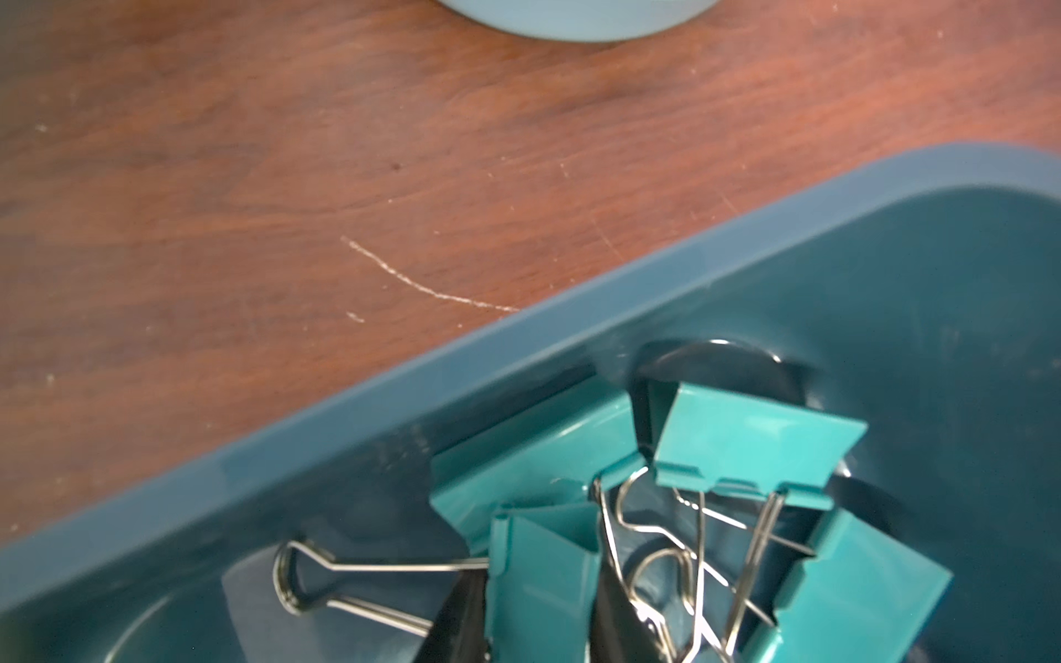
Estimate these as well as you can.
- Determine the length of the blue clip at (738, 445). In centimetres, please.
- 5.3 cm
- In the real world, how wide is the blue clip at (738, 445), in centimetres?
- 2.8 cm
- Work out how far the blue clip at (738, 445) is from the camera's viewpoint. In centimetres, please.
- 9.7 cm
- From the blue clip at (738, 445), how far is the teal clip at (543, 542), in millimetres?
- 57 mm
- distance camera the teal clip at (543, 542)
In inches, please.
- 3.0 in
